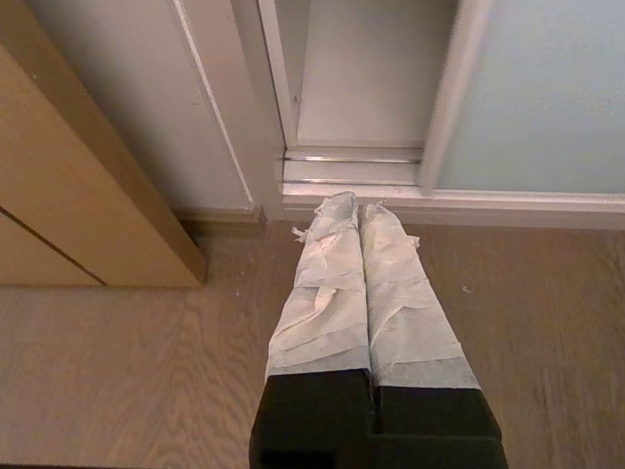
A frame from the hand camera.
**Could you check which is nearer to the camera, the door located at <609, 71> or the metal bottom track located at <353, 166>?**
the door

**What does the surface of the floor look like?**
The floor has a brown wood-grain pattern.

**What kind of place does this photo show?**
It shows an indoor spot in front of a partly open sliding door.

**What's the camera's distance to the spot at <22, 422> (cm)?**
69.6 cm

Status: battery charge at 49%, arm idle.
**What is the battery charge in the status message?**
49%

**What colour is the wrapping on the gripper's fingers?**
Off-white

